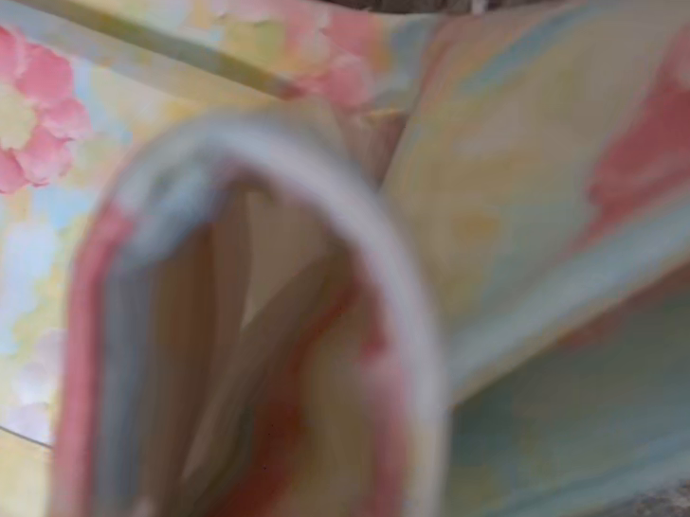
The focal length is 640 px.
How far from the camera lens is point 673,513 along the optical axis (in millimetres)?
227

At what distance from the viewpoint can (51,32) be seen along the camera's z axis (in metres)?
0.177

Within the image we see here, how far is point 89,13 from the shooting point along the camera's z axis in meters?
0.182

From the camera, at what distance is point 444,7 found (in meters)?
0.204

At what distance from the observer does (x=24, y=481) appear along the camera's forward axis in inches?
7.41

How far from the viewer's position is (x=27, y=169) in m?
0.179

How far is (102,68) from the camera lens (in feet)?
0.589

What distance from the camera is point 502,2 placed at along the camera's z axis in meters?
0.206

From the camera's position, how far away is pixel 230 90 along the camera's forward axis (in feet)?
0.617
